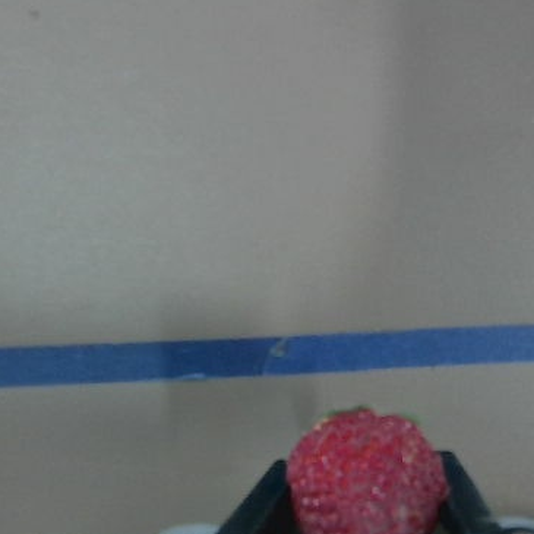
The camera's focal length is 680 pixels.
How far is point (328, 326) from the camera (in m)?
0.162
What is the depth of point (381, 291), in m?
0.160
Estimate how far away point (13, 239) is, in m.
0.147
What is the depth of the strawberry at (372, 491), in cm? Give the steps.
Physical size ≈ 2.9 cm
Opposite edges: (288, 463), (437, 513)
Size in pixels = √((437 - 288)² + (513 - 463)²) = 157 px
Distance from the camera = focal length × physical size / size in pixels = 680 × 2.9 / 157 = 12.6 cm
